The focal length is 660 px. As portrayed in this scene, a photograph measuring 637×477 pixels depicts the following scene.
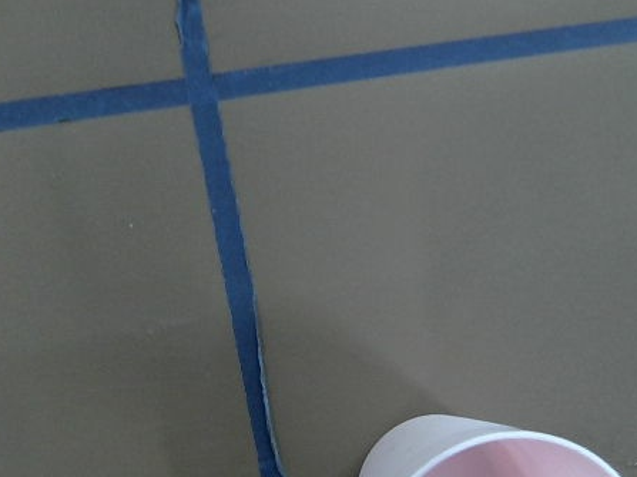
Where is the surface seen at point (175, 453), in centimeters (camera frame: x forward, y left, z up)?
(23.1, 4.9, -7.5)

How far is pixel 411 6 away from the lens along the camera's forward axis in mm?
252

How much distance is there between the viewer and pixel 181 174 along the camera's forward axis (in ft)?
0.787

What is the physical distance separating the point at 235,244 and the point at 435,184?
0.077 meters

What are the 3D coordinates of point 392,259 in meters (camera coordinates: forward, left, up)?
(0.242, -0.027, -0.008)

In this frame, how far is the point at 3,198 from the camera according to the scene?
235 millimetres

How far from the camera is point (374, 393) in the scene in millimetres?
237

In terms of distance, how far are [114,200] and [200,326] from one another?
53 millimetres

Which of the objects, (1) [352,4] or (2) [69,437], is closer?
(2) [69,437]

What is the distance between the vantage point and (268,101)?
24.5 centimetres

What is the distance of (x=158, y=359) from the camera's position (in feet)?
0.765

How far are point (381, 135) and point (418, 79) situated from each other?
0.086 ft

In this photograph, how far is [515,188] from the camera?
249mm

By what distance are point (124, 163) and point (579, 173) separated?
0.168m

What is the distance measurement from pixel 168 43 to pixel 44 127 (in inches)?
2.03

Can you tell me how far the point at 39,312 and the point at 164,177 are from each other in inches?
2.45

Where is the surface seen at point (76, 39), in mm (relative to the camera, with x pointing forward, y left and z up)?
(242, 84, 69)

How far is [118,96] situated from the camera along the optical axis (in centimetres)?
24.1

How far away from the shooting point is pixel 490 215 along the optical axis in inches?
9.72
